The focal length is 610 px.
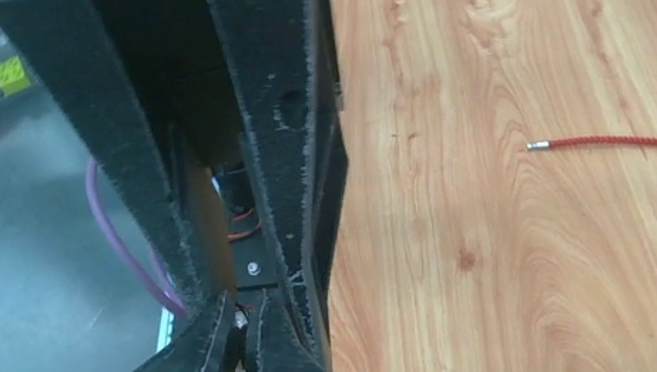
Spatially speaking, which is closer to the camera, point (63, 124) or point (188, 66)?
point (188, 66)

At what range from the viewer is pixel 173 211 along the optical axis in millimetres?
147

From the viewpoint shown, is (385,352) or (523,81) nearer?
(385,352)

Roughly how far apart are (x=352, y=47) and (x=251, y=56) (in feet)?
1.672

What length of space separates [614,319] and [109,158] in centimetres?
36.9

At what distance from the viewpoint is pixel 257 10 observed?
124 millimetres

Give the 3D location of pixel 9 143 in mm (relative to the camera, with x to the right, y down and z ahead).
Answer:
(-371, -51, 679)

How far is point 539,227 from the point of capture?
1.516 feet

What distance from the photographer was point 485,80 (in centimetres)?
56.0

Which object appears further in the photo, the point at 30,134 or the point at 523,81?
the point at 30,134

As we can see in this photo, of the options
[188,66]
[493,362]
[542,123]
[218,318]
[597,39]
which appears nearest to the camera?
[218,318]

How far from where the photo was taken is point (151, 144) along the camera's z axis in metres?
0.140

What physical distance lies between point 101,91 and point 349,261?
365mm

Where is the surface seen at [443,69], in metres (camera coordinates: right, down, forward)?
(0.103, -0.105, 0.580)

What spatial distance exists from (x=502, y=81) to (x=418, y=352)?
25.6 cm

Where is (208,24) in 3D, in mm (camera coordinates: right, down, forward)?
(-27, -36, 137)

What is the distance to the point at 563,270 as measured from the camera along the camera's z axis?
438 millimetres

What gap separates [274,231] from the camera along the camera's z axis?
0.150 meters

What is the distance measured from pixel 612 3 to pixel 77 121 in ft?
1.815

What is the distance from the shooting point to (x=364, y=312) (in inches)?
17.81

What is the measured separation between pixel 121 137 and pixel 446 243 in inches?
14.37

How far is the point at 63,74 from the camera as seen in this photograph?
0.127 m

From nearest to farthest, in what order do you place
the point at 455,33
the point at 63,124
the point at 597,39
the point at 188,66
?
the point at 188,66, the point at 597,39, the point at 455,33, the point at 63,124
